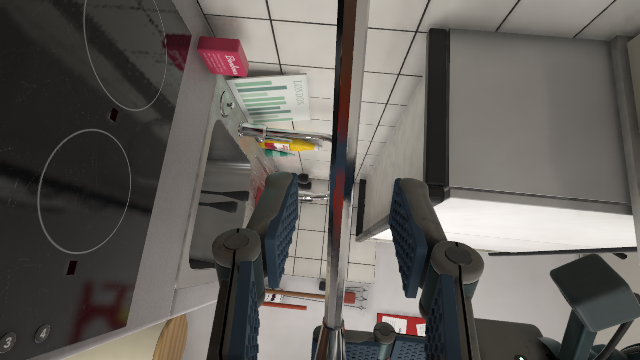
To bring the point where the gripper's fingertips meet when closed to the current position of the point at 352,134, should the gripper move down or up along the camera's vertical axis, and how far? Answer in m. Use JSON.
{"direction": "up", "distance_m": 0.032}

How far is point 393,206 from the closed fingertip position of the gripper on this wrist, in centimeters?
2.4

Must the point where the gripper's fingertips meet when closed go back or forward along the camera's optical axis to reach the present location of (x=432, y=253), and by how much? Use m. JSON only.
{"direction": "back", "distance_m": 0.036}

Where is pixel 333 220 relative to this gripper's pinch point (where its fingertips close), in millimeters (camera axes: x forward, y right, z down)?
(4, -4, 2)

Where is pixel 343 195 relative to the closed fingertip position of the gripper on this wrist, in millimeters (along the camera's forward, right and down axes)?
(-4, -1, -9)

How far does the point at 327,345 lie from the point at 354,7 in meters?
0.165

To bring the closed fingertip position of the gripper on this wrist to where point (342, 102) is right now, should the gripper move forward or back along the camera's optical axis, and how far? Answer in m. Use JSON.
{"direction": "back", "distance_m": 0.023}

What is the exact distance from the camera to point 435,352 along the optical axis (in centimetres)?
8.1

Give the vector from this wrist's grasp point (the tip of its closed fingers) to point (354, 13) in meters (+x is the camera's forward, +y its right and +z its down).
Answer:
(-0.037, 0.000, -0.065)

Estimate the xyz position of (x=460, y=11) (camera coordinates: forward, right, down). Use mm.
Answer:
(601, 259, -310)

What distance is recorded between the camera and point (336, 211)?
0.136m

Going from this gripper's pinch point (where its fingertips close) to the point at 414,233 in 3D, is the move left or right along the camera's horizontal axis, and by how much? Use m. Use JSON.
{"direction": "right", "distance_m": 0.021}

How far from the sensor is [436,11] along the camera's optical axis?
60.7 centimetres

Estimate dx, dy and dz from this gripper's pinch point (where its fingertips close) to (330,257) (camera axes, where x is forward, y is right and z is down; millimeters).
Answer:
(15, -5, 21)

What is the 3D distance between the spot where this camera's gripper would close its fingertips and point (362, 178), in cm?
170.3

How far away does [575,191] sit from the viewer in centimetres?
56.3

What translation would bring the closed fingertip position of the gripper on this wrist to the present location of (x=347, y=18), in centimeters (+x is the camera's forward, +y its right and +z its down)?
(-3.6, -0.2, -6.4)

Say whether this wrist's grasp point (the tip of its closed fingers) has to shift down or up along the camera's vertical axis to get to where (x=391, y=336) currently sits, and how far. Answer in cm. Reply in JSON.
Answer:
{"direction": "down", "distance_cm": 8.8}
